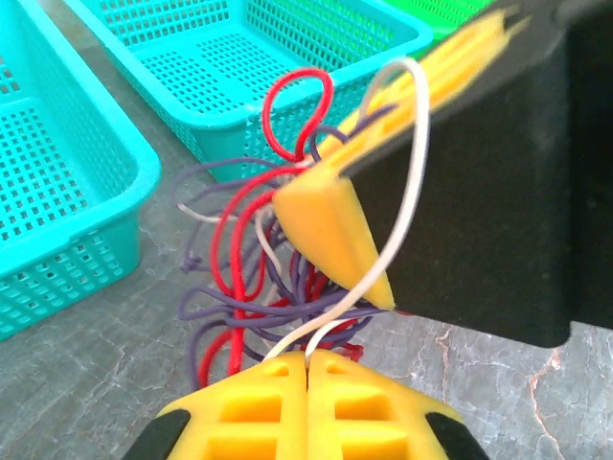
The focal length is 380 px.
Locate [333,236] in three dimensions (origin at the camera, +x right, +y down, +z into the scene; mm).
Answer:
(7, 1, 83)

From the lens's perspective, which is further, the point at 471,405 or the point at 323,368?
the point at 471,405

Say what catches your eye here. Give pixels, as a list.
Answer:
- cables (244, 278)

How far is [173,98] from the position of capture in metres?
0.26

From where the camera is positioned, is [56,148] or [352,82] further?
[56,148]

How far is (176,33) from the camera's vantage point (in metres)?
0.51

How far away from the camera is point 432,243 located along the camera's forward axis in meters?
0.07

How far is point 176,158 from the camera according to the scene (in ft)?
1.24

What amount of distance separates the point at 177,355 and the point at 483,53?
0.25 meters

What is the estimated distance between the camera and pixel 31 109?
0.41 metres

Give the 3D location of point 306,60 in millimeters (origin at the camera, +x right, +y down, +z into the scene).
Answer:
(5, -217, 480)

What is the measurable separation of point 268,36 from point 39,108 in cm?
29.7

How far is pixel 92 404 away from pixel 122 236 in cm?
10.8

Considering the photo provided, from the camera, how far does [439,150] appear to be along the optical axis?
60mm

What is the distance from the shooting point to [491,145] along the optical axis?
0.06 metres

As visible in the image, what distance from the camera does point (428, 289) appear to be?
0.259 feet

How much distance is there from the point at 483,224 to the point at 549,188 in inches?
0.45
